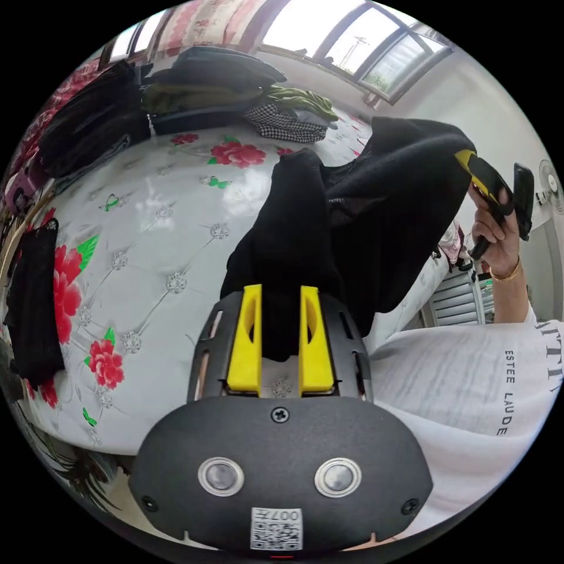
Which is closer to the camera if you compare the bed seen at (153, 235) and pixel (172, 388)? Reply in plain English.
Looks like pixel (172, 388).
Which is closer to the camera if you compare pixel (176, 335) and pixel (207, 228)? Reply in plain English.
Looks like pixel (176, 335).
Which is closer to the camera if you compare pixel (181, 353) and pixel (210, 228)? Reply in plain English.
Looks like pixel (181, 353).
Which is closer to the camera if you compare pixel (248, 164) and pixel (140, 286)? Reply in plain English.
Looks like pixel (140, 286).
